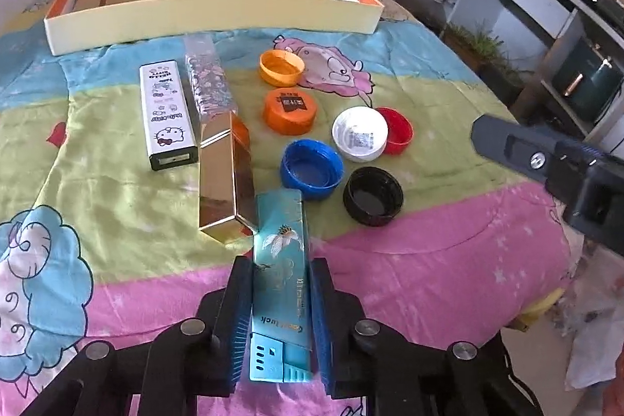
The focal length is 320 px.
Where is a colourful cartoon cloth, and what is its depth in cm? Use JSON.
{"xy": [50, 239], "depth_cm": 11.5}
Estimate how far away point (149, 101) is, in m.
0.16
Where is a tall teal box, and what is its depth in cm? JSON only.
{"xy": [282, 325], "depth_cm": 10.6}
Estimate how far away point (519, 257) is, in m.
0.16
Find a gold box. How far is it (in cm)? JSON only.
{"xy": [227, 211], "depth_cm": 12.3}
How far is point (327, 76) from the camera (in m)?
0.23
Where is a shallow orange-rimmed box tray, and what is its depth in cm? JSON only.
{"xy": [96, 11], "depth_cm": 17.6}
